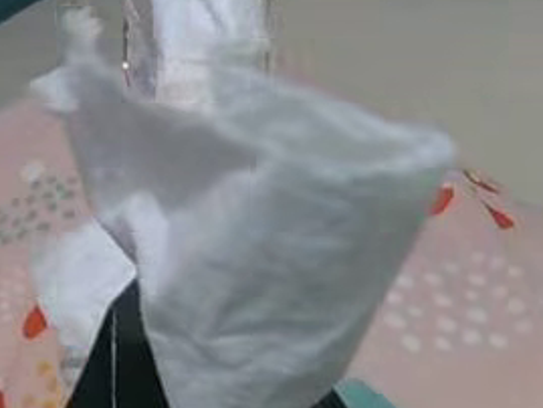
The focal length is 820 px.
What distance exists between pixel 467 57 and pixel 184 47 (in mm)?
829

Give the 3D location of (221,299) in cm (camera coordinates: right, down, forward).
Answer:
(-0.4, 0.7, 6.2)

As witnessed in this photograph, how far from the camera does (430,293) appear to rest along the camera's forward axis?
1.162 ft

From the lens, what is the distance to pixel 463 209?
16.37 inches

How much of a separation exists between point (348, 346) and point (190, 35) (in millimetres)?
31

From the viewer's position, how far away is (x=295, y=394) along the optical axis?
0.065 m

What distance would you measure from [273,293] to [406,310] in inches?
11.60

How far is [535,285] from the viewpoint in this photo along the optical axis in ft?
1.163

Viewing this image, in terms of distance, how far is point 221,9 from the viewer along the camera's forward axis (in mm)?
74

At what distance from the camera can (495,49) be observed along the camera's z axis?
87.3cm

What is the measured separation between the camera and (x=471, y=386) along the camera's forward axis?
1.027ft

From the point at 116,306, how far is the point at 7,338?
1.100 ft

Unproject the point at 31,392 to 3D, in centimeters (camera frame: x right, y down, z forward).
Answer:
(-10.8, 8.5, 35.8)

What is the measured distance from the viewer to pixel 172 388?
0.219ft

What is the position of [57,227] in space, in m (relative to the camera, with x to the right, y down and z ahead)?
(-0.117, 0.012, 0.436)

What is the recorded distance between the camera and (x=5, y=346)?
390 mm

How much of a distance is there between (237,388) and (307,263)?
0.012 metres
